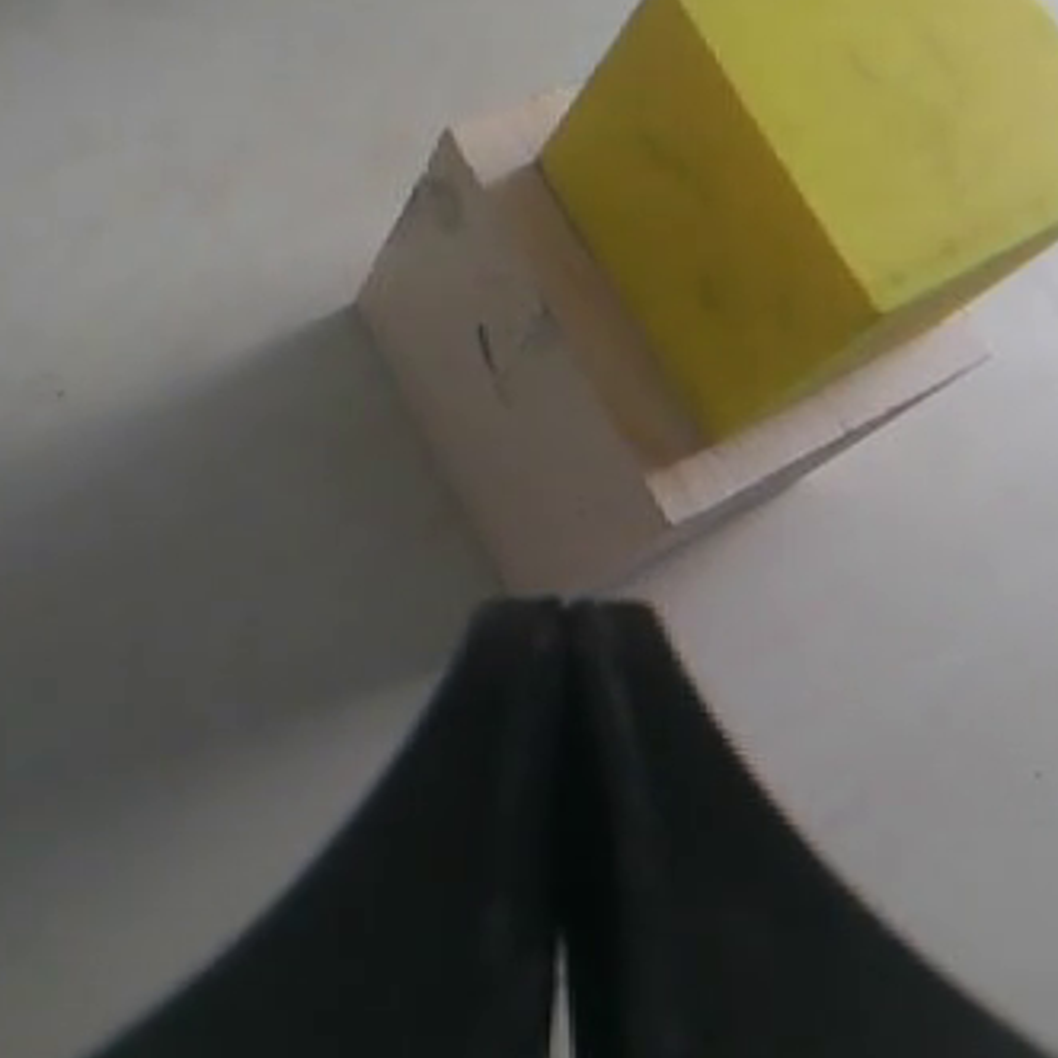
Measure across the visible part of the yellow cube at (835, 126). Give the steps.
Actual span ≈ 8.3 cm
Edges: (606, 270), (1037, 1)
Apparent span = sqrt((1037 - 606)^2 + (270 - 1)^2) = 508 px
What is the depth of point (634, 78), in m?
0.245
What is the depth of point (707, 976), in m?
0.070
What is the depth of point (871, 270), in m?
0.220
